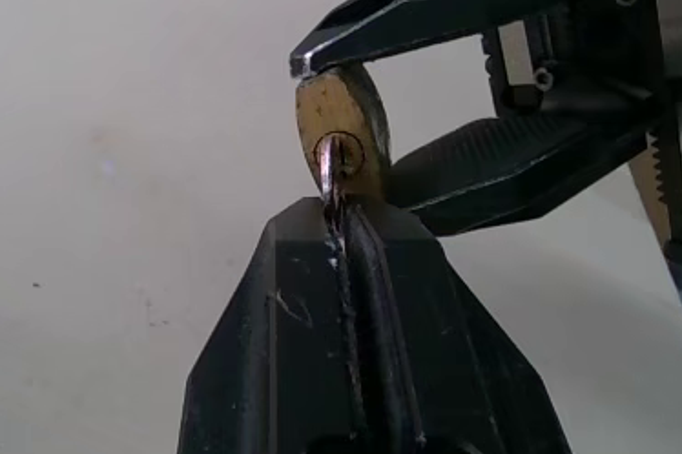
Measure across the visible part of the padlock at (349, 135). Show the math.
Real size ~ 1.3 cm
Opposite edges: (301, 145), (386, 128)
Size in pixels = sqrt((386 - 301)**2 + (145 - 128)**2) = 87 px
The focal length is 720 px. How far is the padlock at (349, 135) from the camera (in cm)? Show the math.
Depth = focal length * real size / size in pixels = 720 * 1.3 / 87 = 10.8 cm
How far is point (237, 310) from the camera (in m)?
0.073
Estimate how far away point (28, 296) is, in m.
0.194
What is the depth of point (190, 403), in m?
0.066
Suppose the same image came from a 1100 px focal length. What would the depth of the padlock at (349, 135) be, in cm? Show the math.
Depth = focal length * real size / size in pixels = 1100 * 1.3 / 87 = 16.4 cm
